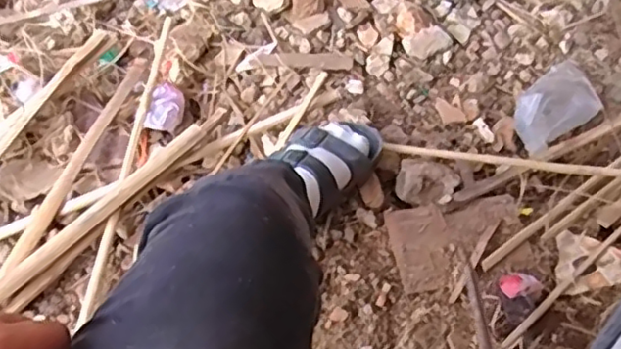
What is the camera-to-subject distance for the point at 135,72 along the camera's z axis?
102.1cm

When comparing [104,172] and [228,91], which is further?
[228,91]

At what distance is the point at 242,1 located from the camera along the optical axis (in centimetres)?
114.2

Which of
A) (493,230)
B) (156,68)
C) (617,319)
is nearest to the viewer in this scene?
(617,319)

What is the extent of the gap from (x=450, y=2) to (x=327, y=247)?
565 mm

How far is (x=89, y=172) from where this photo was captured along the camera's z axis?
923mm

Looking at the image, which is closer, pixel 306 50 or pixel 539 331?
pixel 539 331

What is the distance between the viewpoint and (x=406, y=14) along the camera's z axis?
1142 millimetres

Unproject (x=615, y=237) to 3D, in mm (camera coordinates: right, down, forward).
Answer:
(431, 89, 899)

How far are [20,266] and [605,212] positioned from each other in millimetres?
802

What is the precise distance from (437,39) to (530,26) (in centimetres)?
19.7

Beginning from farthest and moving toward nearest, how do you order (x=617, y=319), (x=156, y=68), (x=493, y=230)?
(x=156, y=68), (x=493, y=230), (x=617, y=319)

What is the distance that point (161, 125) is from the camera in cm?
95.6

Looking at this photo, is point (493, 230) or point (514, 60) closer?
point (493, 230)

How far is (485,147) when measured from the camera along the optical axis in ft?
3.294

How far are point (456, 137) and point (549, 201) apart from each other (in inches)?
6.67

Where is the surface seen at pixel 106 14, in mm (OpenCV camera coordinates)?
(-360, -283, 1122)

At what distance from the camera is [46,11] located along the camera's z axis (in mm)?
1101

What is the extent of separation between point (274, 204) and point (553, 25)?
91.1 centimetres

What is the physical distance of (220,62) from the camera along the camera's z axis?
3.469 feet

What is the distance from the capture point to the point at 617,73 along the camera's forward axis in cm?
113.0

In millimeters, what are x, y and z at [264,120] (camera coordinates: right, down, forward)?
(-70, -83, 972)

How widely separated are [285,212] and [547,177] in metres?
0.663
